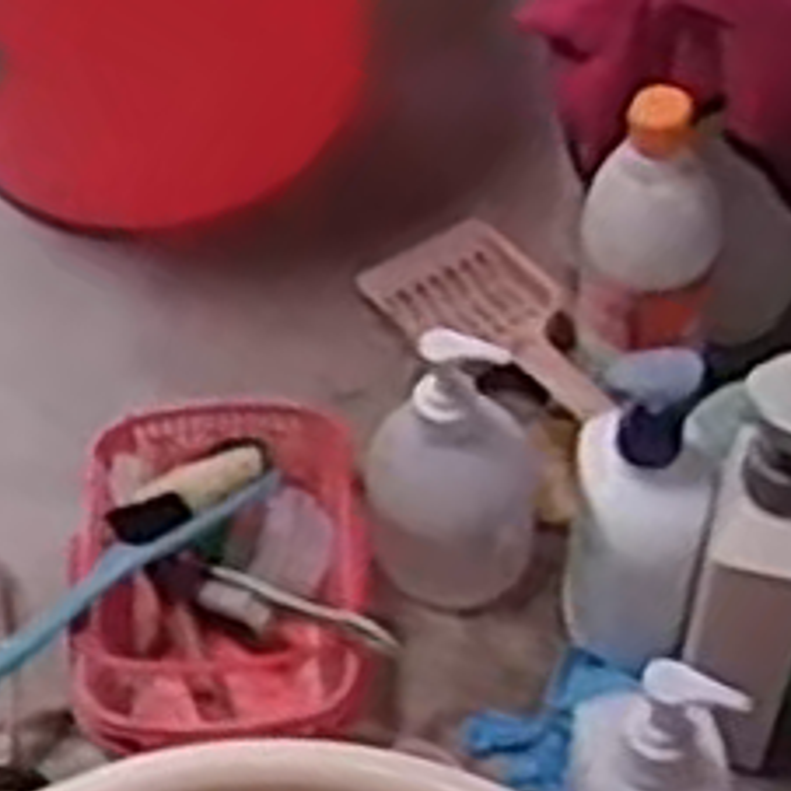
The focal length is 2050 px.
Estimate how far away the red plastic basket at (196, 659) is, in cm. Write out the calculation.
Endpoints: (217, 401), (217, 741)
Real size ≈ 17.4 cm
Size in the image = 741 − 401 = 340 px
Depth = focal length × real size / size in the image = 2050 × 17.4 / 340 = 104.9 cm
